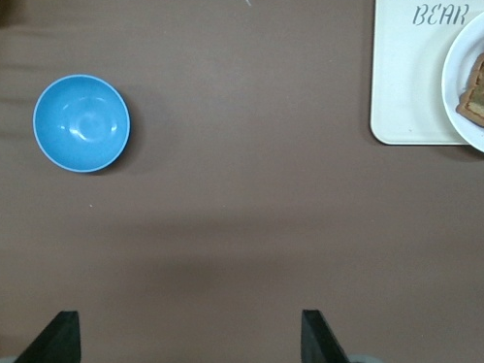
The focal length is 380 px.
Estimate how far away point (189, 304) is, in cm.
59.6
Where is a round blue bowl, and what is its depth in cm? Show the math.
Pixel: (81, 120)
Opposite edges: (81, 75), (81, 172)
Apparent size = 172 - 75 = 97 px
True size ≈ 13.5 cm
Depth = focal length · true size / apparent size = 380 · 13.5 / 97 = 52.9 cm
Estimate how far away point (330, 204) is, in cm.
58.2
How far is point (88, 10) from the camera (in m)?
0.55
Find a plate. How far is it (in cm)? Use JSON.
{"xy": [471, 41], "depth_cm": 54.9}
